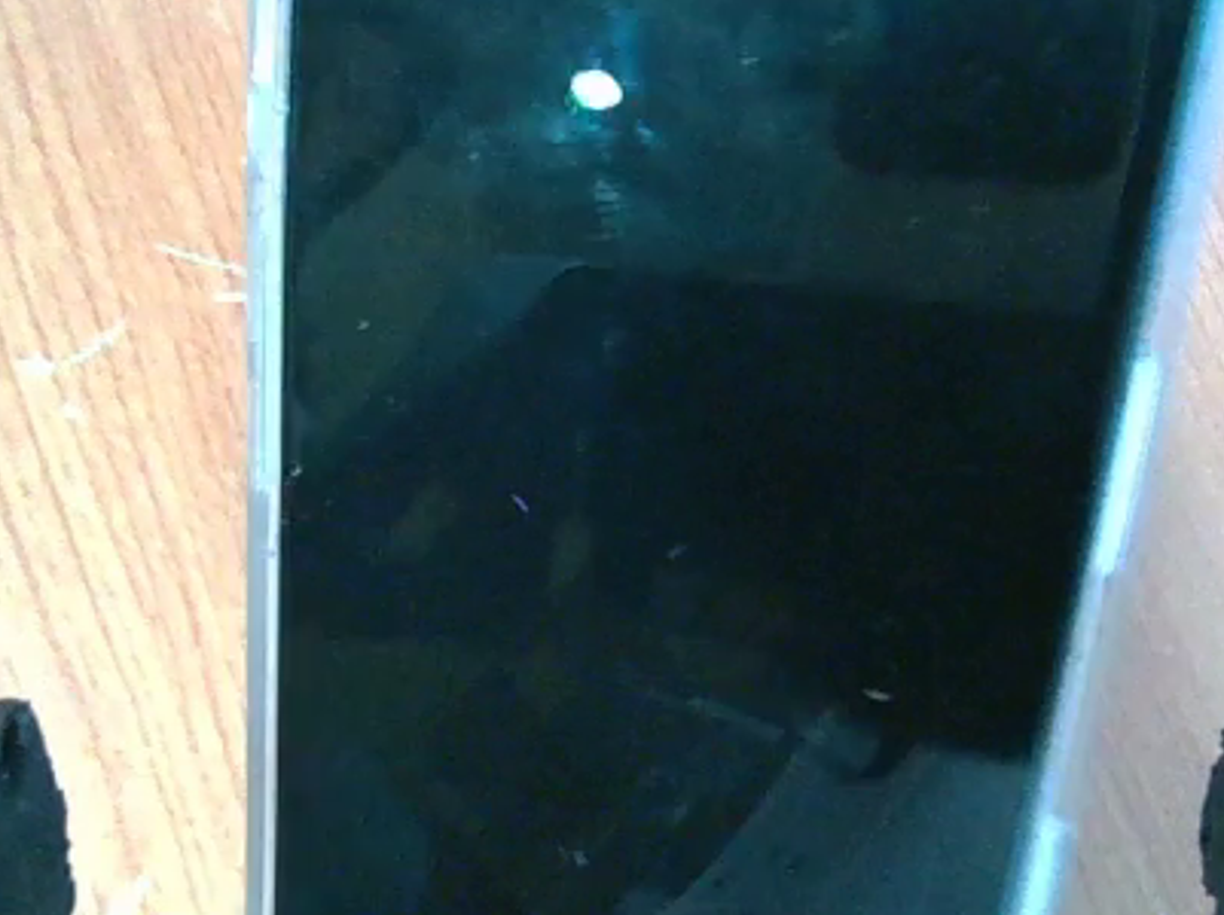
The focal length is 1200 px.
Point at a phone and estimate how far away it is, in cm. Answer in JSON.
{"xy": [731, 184], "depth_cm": 9.3}
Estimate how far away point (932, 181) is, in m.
0.09
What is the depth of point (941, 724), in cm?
9.9
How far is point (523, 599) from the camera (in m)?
0.10
